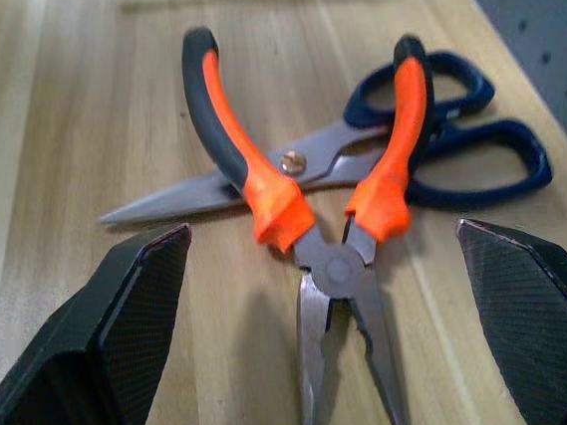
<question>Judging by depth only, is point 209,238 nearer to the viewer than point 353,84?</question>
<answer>yep</answer>
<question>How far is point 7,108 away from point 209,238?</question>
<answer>4.2 in</answer>
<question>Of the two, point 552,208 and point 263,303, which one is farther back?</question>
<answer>point 552,208</answer>
